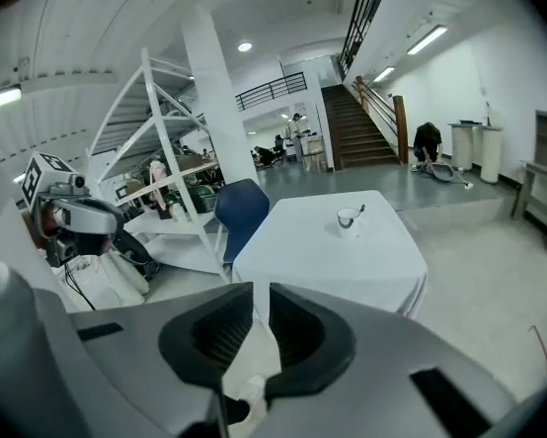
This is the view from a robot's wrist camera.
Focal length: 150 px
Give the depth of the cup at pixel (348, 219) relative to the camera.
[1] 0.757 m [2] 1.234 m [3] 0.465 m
3
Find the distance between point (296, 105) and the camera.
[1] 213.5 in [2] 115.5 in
1
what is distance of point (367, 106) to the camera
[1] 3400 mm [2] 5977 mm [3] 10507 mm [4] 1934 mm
1
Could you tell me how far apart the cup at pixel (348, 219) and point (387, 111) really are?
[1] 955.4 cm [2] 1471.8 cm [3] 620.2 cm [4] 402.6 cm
4
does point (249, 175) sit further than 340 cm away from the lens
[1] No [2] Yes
1
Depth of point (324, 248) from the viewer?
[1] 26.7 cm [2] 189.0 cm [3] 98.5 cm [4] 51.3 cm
4
